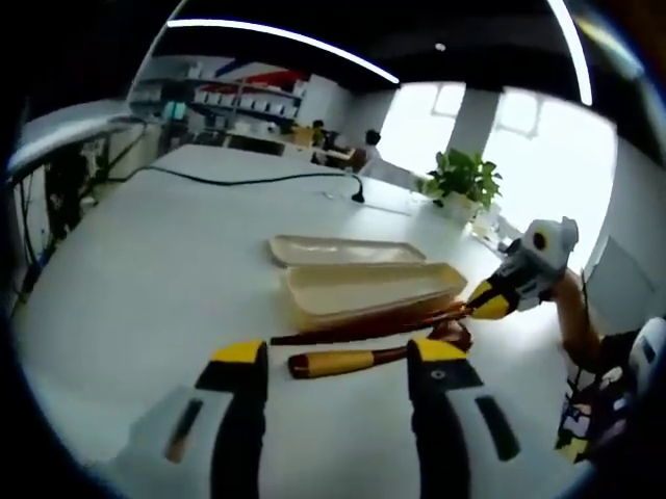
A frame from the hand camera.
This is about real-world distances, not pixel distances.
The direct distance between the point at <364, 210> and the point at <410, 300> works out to 34 centimeters.
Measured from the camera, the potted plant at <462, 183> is 88 centimeters away.
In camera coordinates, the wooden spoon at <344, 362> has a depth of 12 centimeters.
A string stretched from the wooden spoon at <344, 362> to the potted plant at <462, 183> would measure 102 centimeters.
